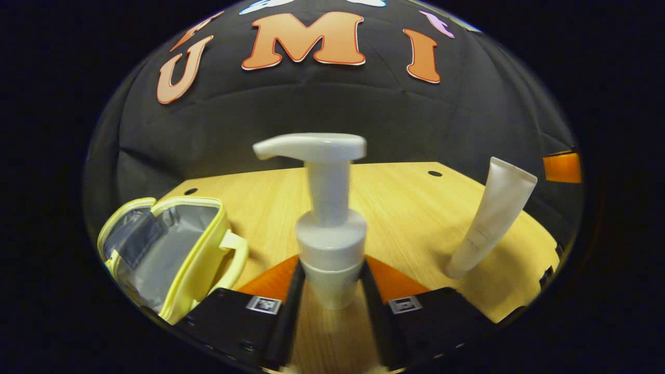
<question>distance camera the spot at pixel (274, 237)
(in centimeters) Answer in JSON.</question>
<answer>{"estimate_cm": 26.8}</answer>
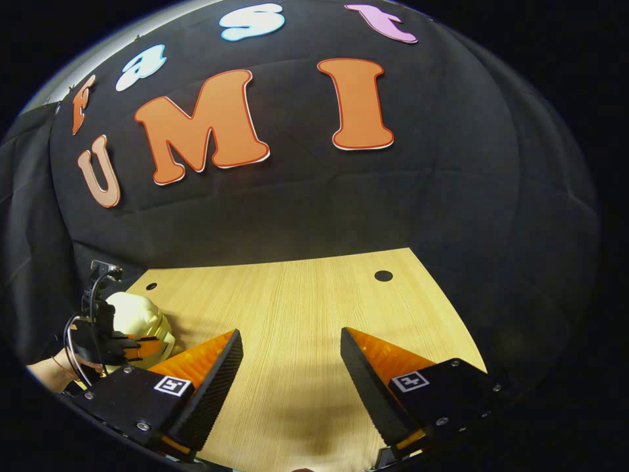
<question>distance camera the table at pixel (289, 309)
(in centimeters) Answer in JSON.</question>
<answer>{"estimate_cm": 49.7}</answer>
